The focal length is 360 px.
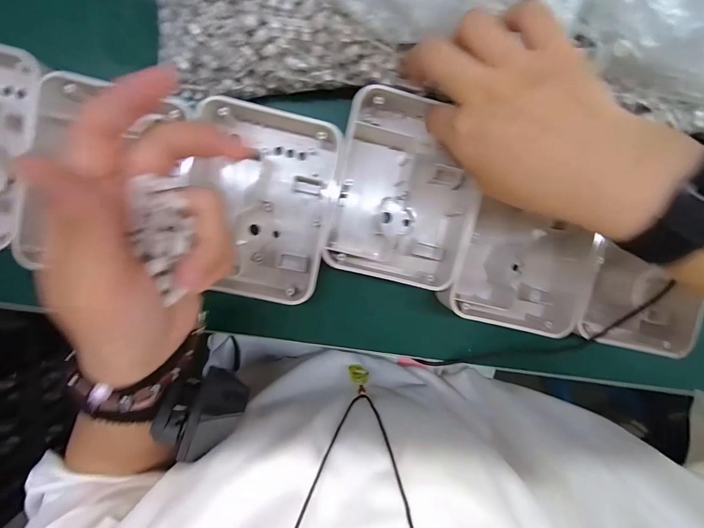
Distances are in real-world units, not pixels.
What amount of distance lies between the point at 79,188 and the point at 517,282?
0.966ft

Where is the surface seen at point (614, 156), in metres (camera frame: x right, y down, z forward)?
(0.117, -0.048, 0.160)

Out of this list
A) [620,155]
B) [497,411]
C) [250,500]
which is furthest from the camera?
[497,411]

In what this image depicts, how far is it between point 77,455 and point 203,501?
0.440 ft

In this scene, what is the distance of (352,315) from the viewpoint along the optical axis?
0.347 meters

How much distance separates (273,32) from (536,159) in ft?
0.551

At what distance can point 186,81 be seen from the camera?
0.257m

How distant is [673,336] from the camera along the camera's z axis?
285mm

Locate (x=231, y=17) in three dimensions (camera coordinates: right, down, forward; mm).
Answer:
(-72, -148, 214)

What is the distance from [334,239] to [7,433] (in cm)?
32.4

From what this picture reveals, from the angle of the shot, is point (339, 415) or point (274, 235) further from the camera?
point (274, 235)

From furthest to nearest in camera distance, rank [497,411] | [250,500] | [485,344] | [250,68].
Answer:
[485,344] > [497,411] > [250,68] > [250,500]

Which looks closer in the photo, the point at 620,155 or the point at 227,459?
the point at 620,155

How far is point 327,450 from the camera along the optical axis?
0.218 metres

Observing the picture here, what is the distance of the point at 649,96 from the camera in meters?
0.236

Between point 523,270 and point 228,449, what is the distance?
0.846 ft

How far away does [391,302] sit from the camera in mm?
349

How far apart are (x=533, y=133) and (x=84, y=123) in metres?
0.191

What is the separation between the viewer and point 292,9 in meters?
0.209

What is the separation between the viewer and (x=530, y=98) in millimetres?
174

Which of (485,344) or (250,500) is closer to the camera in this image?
(250,500)

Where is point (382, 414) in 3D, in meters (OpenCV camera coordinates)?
(0.021, 0.105, 0.250)

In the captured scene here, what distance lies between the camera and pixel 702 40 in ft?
0.629
